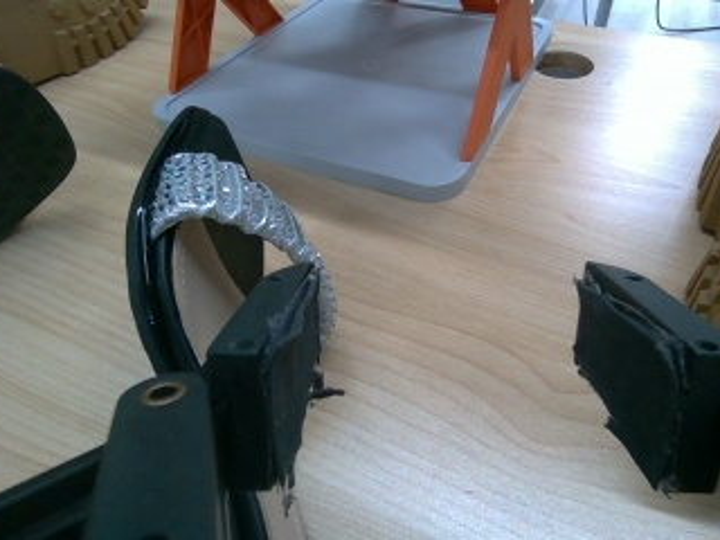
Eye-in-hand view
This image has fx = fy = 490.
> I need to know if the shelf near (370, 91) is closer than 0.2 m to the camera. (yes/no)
no
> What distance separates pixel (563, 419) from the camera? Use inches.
roughly 7.5 in
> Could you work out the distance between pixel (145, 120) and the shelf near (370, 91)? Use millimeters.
roughly 170 mm
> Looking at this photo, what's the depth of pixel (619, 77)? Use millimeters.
roughly 362 mm
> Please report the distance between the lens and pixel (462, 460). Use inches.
roughly 7.3 in
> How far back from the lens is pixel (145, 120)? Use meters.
roughly 0.381 m
